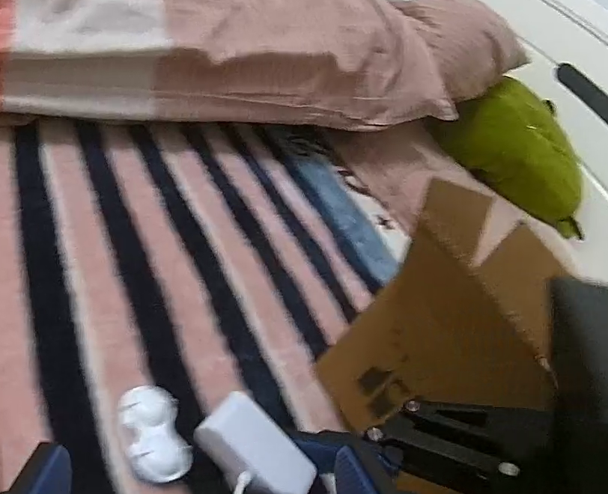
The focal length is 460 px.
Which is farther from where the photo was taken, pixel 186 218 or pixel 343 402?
pixel 186 218

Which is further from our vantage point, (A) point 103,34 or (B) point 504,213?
(B) point 504,213

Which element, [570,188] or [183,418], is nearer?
[183,418]

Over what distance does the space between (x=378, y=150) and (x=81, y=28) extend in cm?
46.5

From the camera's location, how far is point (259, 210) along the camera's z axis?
1.609ft

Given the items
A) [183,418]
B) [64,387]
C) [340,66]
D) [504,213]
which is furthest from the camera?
[504,213]

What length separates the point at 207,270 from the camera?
371 millimetres

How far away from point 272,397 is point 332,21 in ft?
1.627

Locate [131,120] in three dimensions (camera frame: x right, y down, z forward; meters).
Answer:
(-0.194, -0.154, 0.500)

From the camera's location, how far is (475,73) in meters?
0.705

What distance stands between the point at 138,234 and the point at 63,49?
0.656 ft

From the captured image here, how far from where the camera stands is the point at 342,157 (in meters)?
0.713

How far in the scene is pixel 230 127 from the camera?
0.632m

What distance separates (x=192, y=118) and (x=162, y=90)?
0.054 meters

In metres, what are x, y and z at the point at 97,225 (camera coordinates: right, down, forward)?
(-0.164, -0.021, 0.343)

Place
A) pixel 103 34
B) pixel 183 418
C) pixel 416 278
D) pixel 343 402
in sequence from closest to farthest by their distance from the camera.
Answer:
1. pixel 183 418
2. pixel 416 278
3. pixel 343 402
4. pixel 103 34

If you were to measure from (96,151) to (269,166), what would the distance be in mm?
233

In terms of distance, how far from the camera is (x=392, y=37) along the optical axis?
61.8cm

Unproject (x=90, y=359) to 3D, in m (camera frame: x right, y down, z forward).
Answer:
(-0.128, 0.066, 0.249)

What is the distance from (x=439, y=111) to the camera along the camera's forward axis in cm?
62.2

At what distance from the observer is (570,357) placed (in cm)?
12.5

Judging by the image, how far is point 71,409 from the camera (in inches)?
8.57

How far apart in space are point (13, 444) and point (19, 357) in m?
0.057
